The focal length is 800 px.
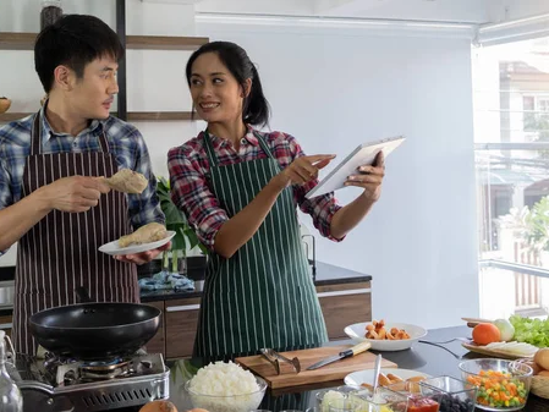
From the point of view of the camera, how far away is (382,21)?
543 centimetres

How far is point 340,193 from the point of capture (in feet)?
17.4

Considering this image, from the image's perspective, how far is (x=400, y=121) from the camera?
5.57 m

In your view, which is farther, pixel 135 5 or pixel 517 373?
pixel 135 5

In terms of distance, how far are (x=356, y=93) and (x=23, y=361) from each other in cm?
377

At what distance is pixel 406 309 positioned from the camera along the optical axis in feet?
18.7

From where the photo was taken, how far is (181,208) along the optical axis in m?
2.67

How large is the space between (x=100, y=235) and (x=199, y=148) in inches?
17.6

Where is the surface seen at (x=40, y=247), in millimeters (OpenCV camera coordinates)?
(-733, 131, 2518)

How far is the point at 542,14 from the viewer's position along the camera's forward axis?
5.27 meters

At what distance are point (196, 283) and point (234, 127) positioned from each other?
1542mm

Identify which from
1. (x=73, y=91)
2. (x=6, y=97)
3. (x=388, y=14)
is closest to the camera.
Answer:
(x=73, y=91)

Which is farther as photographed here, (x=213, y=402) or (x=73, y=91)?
(x=73, y=91)

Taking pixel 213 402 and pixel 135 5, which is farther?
pixel 135 5

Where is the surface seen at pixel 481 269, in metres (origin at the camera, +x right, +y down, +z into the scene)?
(1.59, 0.49, 6.10)

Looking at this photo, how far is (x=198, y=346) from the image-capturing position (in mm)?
2638

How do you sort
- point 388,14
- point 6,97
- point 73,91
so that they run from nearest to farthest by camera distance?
point 73,91
point 6,97
point 388,14

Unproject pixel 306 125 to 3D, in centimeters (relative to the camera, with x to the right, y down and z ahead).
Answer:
(21, -53, 524)

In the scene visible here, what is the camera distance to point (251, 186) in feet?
8.88

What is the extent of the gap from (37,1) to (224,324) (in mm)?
2556

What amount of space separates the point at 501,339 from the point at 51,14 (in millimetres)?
2926

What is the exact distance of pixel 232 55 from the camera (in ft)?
8.81

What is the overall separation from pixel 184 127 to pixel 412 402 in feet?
10.5
